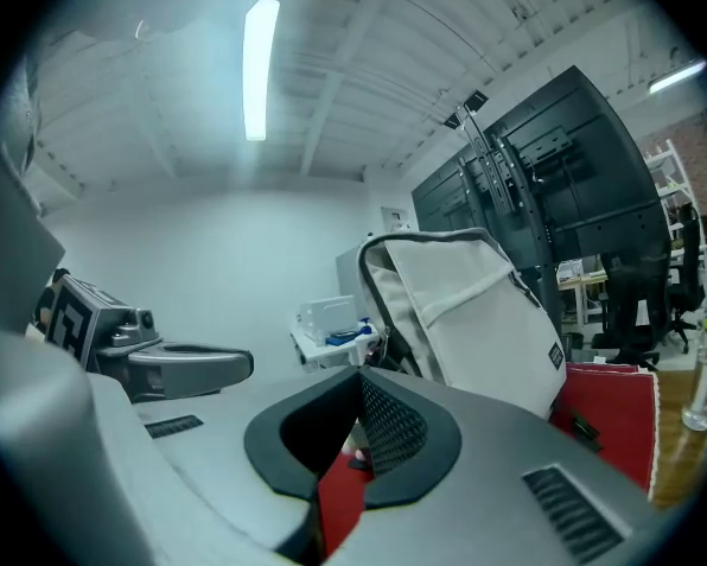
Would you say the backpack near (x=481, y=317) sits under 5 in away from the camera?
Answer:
no
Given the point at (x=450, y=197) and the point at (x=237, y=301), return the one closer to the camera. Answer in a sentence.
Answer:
The point at (x=450, y=197) is nearer.
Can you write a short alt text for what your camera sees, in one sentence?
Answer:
A pale backpack on a red surface beyond a gray robot gripper, with the back of a large screen behind it in a white-walled room.
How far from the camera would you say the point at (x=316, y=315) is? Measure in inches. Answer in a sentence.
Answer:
Its depth is about 44.7 in.
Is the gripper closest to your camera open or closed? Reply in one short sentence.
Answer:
The gripper is open.
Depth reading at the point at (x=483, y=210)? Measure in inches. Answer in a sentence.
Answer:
It's roughly 25.9 in from the lens.
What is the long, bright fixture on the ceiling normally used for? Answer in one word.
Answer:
Lighting
